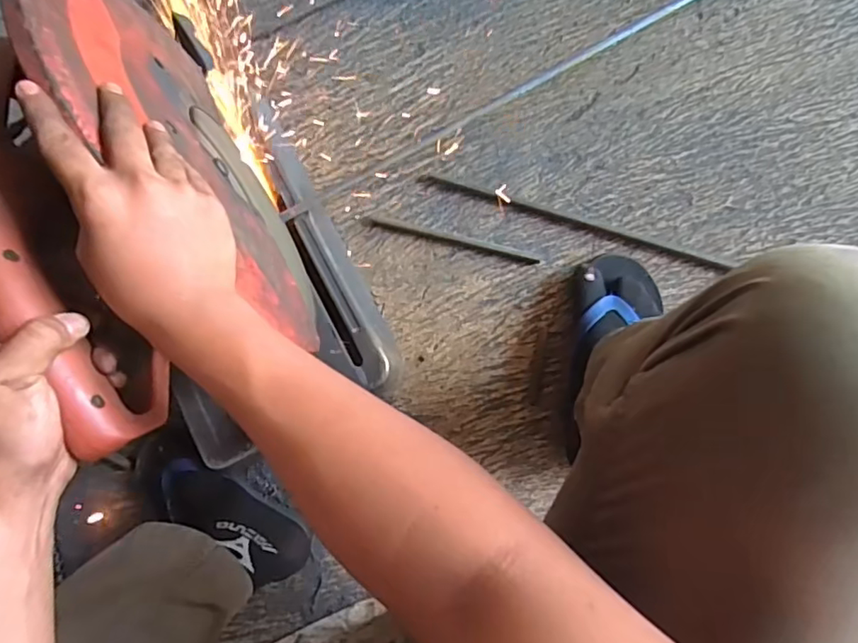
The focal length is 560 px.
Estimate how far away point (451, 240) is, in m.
0.715
